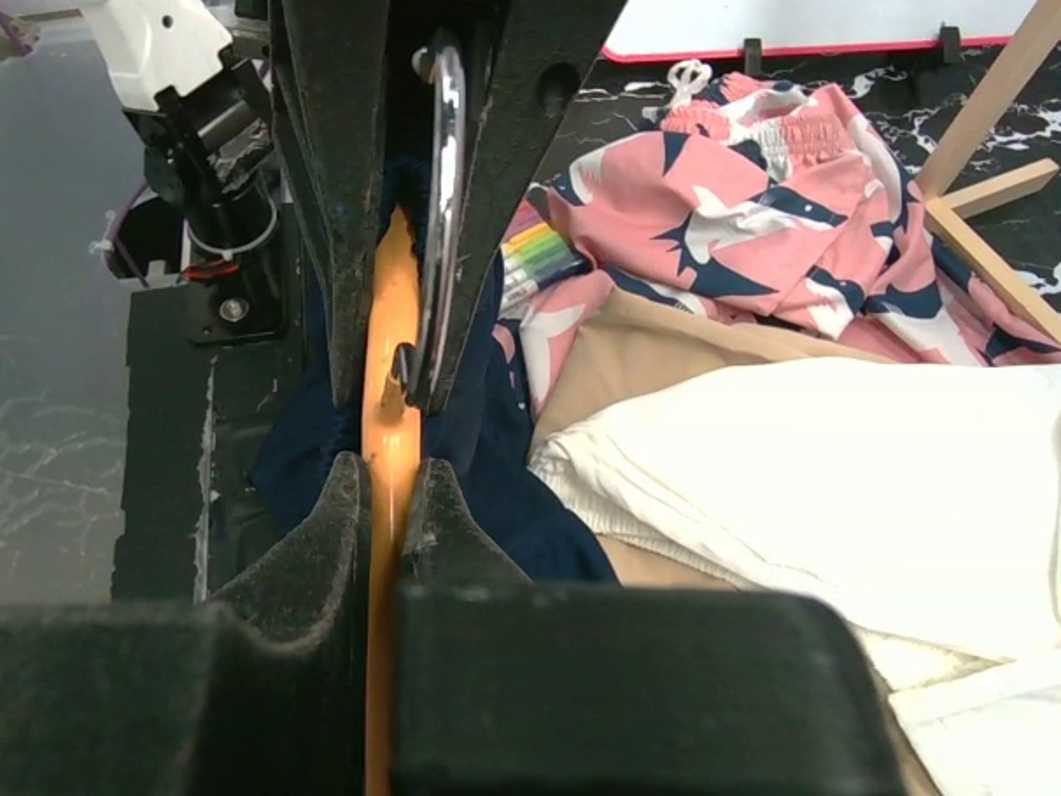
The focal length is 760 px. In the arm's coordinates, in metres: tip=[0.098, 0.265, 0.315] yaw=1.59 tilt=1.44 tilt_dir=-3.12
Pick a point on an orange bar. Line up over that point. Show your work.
Orange bar: at (391, 420)
Spot straight below the gripper: (446, 721)
Offset right in the image ≈ -0.001 m
Offset up in the image ≈ 0.007 m
Image right, in the arm's axes = (cos(yaw), sin(yaw)) = (cos(1.59), sin(1.59)) = (-0.019, 1.000)
Image up, in the arm's axes = (-sin(yaw), cos(yaw)) = (-1.000, -0.019)
Move = offset right × image right + offset up × image up = -0.001 × (-0.019, 1.000) + 0.007 × (-1.000, -0.019) = (-0.007, -0.001) m
Target = tip + move = (0.098, 0.265) + (-0.007, -0.001) = (0.091, 0.264) m
Length of the move = √((-0.007)² + (-0.001)²) = 0.007 m
Lined up to begin with (within 0.02 m)? 0.007 < 0.02, so yes
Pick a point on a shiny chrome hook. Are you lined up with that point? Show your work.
Shiny chrome hook: at (436, 60)
Spot straight below the gripper: (446, 721)
Offset right in the image ≈ 0.010 m
Offset up in the image ≈ 0.061 m
Image right, in the arm's axes = (cos(yaw), sin(yaw)) = (cos(1.59), sin(1.59)) = (-0.019, 1.000)
Image up, in the arm's axes = (-sin(yaw), cos(yaw)) = (-1.000, -0.019)
Move = offset right × image right + offset up × image up = 0.010 × (-0.019, 1.000) + 0.061 × (-1.000, -0.019) = (-0.061, 0.009) m
Target = tip + move = (0.098, 0.265) + (-0.061, 0.009) = (0.037, 0.274) m
Length of the move = √((-0.061)² + 0.009²) = 0.062 m
Lined up (within 0.02 m)? 0.062 ≥ 0.02, so no
